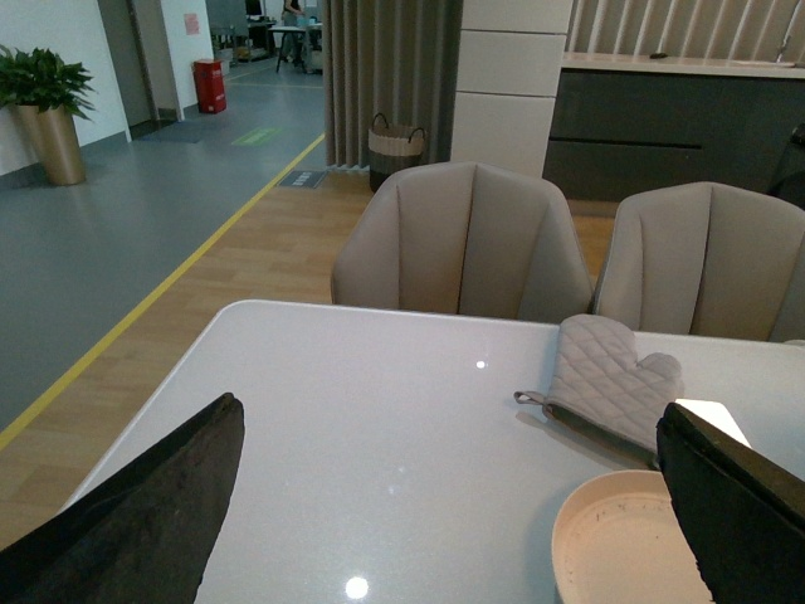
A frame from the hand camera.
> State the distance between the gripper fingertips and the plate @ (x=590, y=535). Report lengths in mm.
I'd put it at 431 mm.
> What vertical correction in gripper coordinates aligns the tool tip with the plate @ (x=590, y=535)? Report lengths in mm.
Move the gripper 337 mm down.
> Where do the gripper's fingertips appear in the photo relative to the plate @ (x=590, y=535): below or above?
In the photo, the gripper's fingertips are above the plate @ (x=590, y=535).
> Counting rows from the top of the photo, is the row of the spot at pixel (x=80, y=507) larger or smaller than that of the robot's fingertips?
The row number is larger for the spot at pixel (x=80, y=507).
